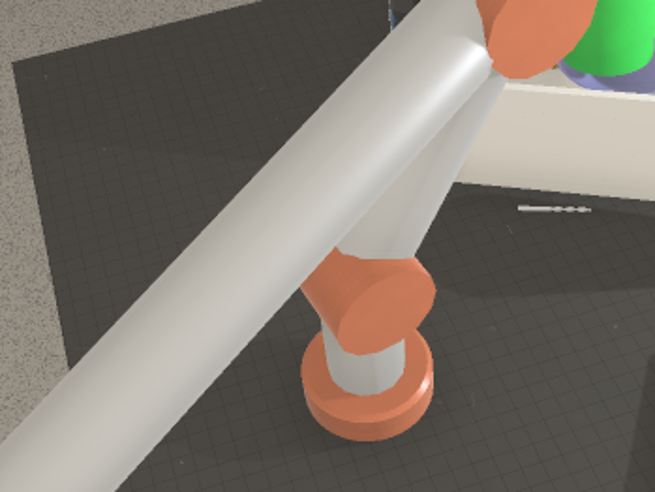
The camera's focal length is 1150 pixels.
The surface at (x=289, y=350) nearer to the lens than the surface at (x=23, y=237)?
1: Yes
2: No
1: Yes
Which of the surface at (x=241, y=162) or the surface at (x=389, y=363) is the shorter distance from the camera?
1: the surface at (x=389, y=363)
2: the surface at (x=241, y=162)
1: the surface at (x=389, y=363)
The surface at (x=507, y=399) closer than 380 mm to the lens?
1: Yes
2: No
2: No
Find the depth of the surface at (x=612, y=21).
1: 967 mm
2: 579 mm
1: 967 mm
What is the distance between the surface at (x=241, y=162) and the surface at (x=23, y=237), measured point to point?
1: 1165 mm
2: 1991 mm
1: 1165 mm
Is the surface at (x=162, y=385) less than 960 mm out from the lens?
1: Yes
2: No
1: Yes
